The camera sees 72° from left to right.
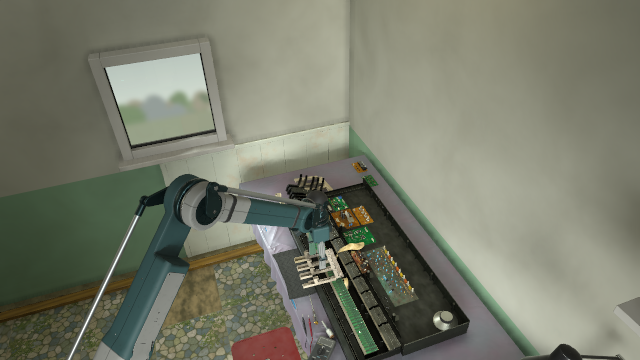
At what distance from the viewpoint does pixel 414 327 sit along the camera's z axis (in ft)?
5.463

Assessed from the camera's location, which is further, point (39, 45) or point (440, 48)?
point (39, 45)

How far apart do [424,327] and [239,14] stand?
1.699 metres

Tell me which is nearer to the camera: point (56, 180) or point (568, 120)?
point (568, 120)

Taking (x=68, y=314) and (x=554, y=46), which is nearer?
(x=554, y=46)

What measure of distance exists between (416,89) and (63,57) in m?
1.636

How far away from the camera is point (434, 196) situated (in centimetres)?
200.3

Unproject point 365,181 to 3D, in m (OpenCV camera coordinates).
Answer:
(0.238, 0.008, 2.326)

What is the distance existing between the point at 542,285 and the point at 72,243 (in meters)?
2.515

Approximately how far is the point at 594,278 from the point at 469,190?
1.872ft

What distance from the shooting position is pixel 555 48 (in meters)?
1.191

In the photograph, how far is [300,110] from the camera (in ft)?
8.775

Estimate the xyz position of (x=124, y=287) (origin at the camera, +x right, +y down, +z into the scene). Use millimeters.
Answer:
(-1250, 687, 2841)

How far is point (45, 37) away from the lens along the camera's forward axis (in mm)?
2008

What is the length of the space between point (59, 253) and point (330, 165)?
5.606 feet

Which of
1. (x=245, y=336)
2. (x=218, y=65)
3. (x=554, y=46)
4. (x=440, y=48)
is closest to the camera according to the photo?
(x=554, y=46)

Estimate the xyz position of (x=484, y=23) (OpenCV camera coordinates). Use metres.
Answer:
(0.530, -0.504, 1.432)

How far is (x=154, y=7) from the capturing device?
6.856ft

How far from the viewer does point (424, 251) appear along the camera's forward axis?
6.626ft

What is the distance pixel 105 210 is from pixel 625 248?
2516mm

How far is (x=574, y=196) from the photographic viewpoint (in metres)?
1.244

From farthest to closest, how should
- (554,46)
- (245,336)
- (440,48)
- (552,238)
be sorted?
(245,336) → (440,48) → (552,238) → (554,46)

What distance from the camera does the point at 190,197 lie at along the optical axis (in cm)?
106.4
